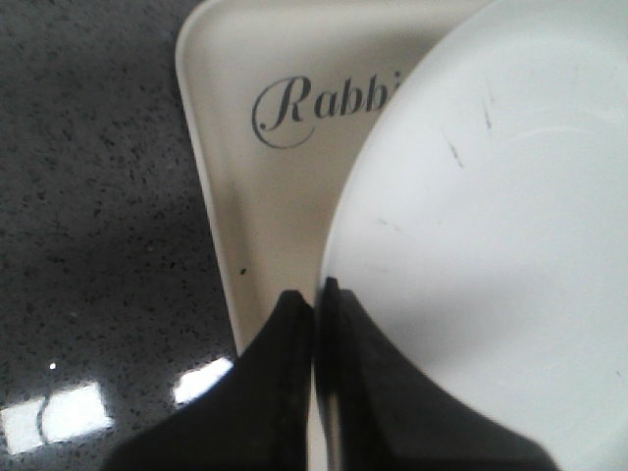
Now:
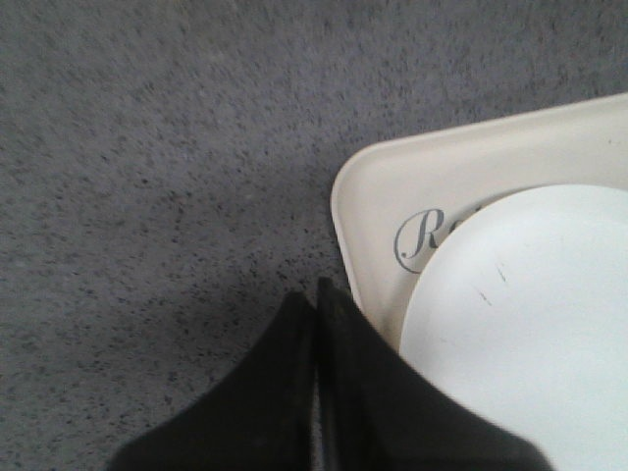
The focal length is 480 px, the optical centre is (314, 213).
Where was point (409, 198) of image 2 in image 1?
[272, 61]
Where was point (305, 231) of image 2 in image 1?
[142, 92]
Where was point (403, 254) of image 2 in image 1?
[262, 126]
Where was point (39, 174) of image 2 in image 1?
out of view
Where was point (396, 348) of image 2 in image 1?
[250, 231]
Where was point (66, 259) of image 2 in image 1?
out of view
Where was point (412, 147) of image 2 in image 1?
out of view
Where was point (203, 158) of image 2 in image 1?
out of view
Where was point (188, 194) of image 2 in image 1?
out of view
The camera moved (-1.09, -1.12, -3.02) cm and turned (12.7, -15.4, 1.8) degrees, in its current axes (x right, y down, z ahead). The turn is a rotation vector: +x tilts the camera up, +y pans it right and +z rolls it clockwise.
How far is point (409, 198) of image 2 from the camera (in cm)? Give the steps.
Match in image 1: (272, 61)
Lens distortion: small
Without the rotation = (272, 61) rotated by (-12.7, 15.4, -1.8) degrees = (399, 171)
Shift in y = 171 - 198 = -27 px
Pixels from centre = 171 - 213 = -42 px
Depth = (focal length * move down - pixels from centre * move ahead) / shift = (480 * (-1.12) - (-42) * (-3.02)) / (-27) = (-537.6 - 126.84) / (-27) = -664.44 / (-27) = 24.6 cm
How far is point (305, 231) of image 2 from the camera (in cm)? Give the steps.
Match in image 1: (142, 92)
Lens distortion: small
Without the rotation = (142, 92) rotated by (-12.7, 15.4, -1.8) degrees = (279, 208)
Shift in x = 279 - 305 = -26 px
Pixels from centre = 279 - 314 = -35 px
Depth = (focal length * move right - pixels from centre * move ahead) / shift = (480 * (-1.09) - (-35) * (-3.02)) / (-26) = (-523.2 - 105.7) / (-26) = -628.9 / (-26) = 24.2 cm
